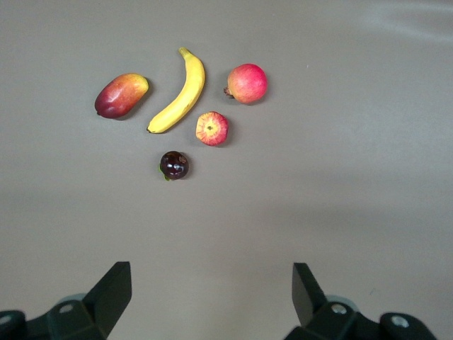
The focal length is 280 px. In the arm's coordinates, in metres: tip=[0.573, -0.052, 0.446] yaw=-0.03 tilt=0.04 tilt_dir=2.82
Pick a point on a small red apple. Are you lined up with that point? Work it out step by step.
Small red apple: at (211, 131)
Where the gripper would land: (232, 185)
Offset right in the picture ≈ -0.037 m
Offset up in the picture ≈ 0.116 m
Picture right, in the arm's axes = (cos(yaw), sin(yaw)) = (cos(-0.03), sin(-0.03)) = (1.000, -0.030)
Picture up, in the arm's axes = (-sin(yaw), cos(yaw)) = (0.030, 1.000)
Move = offset right × picture right + offset up × picture up = -0.037 × (1.000, -0.030) + 0.116 × (0.030, 1.000) = (-0.034, 0.117) m
Goal = tip + move = (0.573, -0.052) + (-0.034, 0.117) = (0.539, 0.065) m
Distance to move = √((-0.034)² + 0.117²) = 0.122 m
Lined up (within 0.02 m)? 0.122 ≥ 0.02, so no
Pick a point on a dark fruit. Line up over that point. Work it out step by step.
Dark fruit: at (173, 162)
Where the gripper would land: (232, 185)
Offset right in the picture ≈ -0.119 m
Offset up in the picture ≈ 0.055 m
Picture right, in the arm's axes = (cos(yaw), sin(yaw)) = (cos(-0.03), sin(-0.03)) = (1.000, -0.030)
Picture up, in the arm's axes = (-sin(yaw), cos(yaw)) = (0.030, 1.000)
Move = offset right × picture right + offset up × picture up = -0.119 × (1.000, -0.030) + 0.055 × (0.030, 1.000) = (-0.117, 0.059) m
Goal = tip + move = (0.573, -0.052) + (-0.117, 0.059) = (0.456, 0.007) m
Distance to move = √((-0.117)² + 0.059²) = 0.131 m
Lined up before moving (within 0.02 m)? 0.131 ≥ 0.02, so no
